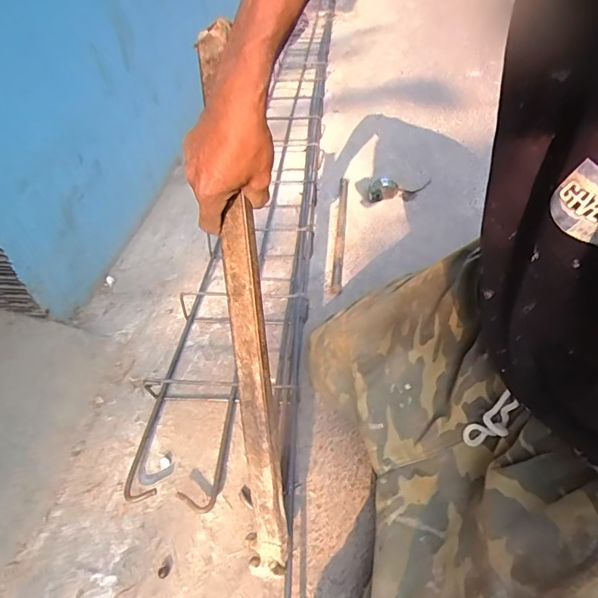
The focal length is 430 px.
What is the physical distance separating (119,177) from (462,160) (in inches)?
42.14

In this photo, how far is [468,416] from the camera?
0.494 m

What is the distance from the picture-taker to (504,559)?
13.99 inches

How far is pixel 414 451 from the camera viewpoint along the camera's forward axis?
519mm

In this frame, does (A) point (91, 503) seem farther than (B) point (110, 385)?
No

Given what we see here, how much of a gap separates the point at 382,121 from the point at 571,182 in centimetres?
163.5

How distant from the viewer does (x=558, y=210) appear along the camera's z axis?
0.232m

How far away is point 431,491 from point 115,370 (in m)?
0.580

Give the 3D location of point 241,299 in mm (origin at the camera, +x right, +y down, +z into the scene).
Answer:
(-60, 0, 448)

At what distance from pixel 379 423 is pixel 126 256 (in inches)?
30.48

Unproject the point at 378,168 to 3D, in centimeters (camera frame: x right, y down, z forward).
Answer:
(25.3, -41.8, 138.3)

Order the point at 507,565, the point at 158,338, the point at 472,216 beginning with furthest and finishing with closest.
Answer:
1. the point at 472,216
2. the point at 158,338
3. the point at 507,565

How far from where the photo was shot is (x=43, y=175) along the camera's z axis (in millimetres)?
1188

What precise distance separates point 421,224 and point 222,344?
0.601 meters

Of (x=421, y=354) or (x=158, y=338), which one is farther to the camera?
(x=158, y=338)

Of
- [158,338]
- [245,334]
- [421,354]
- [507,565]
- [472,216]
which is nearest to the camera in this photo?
[507,565]

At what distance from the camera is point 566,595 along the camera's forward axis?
1.094 ft

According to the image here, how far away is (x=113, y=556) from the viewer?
0.575m

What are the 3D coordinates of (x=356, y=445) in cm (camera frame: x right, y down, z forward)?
(9.1, 23.2, 68.4)

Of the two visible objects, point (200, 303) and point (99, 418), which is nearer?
point (99, 418)

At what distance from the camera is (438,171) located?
131.4cm

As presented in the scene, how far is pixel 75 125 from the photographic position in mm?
1013

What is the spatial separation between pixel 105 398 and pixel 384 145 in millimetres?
1226
